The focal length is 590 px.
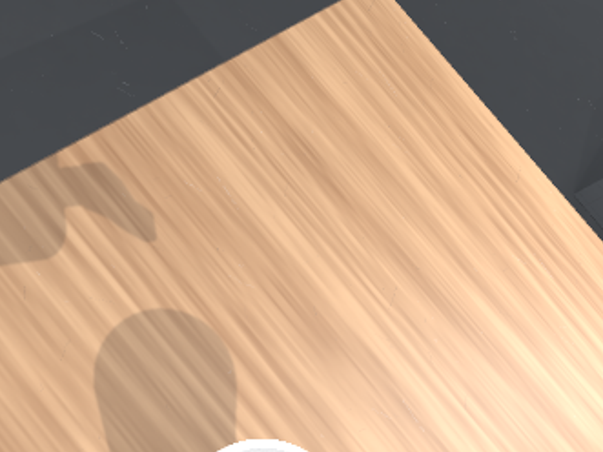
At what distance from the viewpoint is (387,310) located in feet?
1.275

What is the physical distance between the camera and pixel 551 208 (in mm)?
508

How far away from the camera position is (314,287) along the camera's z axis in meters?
0.370

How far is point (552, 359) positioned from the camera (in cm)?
43.9

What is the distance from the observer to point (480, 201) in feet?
1.555

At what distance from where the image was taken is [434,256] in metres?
0.429

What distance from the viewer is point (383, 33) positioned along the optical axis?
50.5 cm

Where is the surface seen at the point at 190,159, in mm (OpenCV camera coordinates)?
(-70, -40, 367)

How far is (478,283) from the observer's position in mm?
437

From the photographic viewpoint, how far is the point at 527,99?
71.80 inches
